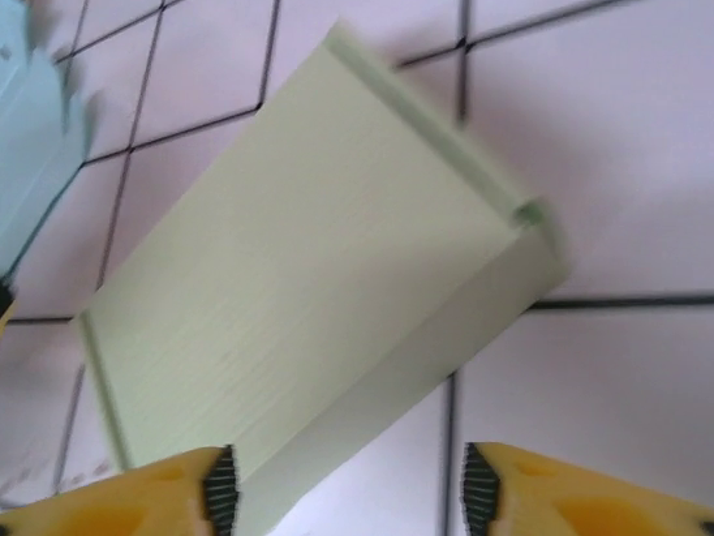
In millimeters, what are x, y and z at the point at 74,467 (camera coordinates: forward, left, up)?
(239, 136, -96)

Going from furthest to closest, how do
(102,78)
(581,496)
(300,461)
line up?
1. (102,78)
2. (300,461)
3. (581,496)

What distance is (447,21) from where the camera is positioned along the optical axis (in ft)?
0.663

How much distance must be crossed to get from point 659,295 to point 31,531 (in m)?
0.146

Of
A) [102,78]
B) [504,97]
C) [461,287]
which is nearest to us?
[461,287]

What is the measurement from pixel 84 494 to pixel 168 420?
0.096 m

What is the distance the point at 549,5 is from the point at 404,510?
17.4 cm

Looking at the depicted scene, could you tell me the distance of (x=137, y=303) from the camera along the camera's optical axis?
18.4cm

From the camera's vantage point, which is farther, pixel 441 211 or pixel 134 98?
pixel 134 98

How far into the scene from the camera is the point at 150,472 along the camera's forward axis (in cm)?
7.7

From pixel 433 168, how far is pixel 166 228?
4.07 inches

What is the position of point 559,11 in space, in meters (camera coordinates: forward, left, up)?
(0.179, -0.069, 0.087)

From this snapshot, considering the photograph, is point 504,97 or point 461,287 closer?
point 461,287

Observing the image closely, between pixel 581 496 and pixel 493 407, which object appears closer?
pixel 581 496

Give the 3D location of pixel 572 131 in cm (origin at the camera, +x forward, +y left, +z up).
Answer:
(16.4, -6.7, 4.3)

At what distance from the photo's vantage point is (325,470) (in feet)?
0.543

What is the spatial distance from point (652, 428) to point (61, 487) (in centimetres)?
25.3

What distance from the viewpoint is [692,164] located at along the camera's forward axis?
0.144 meters

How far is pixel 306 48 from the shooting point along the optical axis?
0.241 meters

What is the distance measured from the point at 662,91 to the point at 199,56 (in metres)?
0.229

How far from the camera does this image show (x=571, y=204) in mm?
158

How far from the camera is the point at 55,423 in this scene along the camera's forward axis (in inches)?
10.12

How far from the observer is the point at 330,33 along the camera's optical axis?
0.175 m
